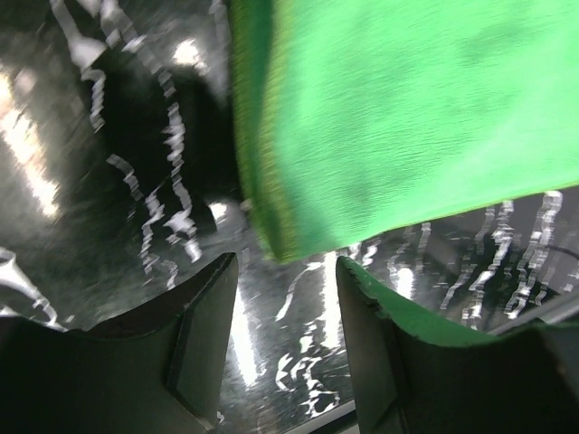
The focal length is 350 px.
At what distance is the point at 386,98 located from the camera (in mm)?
138

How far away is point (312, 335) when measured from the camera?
0.740 ft

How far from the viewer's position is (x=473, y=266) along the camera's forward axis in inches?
10.64

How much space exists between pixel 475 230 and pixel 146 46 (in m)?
0.232

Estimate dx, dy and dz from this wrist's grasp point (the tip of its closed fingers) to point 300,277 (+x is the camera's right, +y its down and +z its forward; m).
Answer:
(0.007, 0.013, 0.049)

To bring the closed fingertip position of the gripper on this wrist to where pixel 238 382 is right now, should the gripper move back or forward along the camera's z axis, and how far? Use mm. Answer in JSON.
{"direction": "forward", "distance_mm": 67}

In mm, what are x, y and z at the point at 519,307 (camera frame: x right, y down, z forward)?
(224, 86, 341)

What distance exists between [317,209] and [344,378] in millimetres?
175

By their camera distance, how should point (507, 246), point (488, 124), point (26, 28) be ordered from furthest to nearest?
1. point (507, 246)
2. point (488, 124)
3. point (26, 28)

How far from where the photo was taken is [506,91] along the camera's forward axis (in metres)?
0.167

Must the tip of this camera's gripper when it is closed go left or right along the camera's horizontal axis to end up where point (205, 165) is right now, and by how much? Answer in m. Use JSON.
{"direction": "left", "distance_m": 0.033}

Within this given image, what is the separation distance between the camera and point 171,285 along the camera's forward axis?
16.5cm

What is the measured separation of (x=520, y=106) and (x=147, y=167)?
0.179m

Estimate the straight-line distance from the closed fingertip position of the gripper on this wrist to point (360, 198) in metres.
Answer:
0.042

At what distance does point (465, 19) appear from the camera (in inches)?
5.55

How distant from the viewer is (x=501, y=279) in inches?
11.78

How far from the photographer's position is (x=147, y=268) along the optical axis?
0.156m

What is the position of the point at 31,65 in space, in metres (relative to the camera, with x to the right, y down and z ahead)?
(-0.080, -0.048, 0.108)

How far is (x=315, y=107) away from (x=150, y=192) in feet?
0.239

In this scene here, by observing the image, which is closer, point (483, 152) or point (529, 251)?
point (483, 152)

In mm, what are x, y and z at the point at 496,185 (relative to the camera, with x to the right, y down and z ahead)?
(113, -19, 193)

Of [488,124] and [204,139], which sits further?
[488,124]

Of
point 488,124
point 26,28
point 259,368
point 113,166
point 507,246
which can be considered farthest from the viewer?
point 507,246

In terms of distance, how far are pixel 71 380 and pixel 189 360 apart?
41mm

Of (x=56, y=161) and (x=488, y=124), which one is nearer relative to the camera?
(x=56, y=161)

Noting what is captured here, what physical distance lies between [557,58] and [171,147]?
19.0 centimetres

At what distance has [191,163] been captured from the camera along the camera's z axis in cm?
14.3
